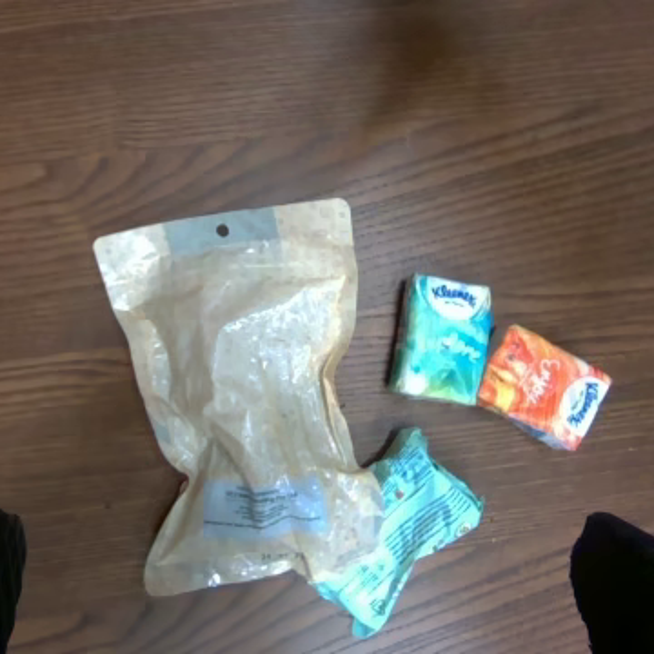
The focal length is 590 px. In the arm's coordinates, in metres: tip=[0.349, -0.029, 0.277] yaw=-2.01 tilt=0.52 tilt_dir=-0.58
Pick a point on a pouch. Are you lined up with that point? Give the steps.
Pouch: at (246, 400)
Going straight down, the gripper lands at: (256, 415)
Gap right in the image ≈ -0.006 m
Gap up in the image ≈ 0.007 m
Image right, in the arm's axes = (cos(yaw), sin(yaw)) = (cos(-2.01), sin(-2.01)) = (-0.425, -0.905)
Image up, in the arm's axes = (-sin(yaw), cos(yaw)) = (0.905, -0.425)
Move = gap right × image right + gap up × image up = -0.006 × (-0.425, -0.905) + 0.007 × (0.905, -0.425) = (0.009, 0.002) m
Target = tip + move = (0.349, -0.029) + (0.009, 0.002) = (0.358, -0.027) m
Length of the move = √(0.009² + 0.002²) = 0.009 m
Lined up (within 0.02 m)? 0.009 < 0.02, so yes
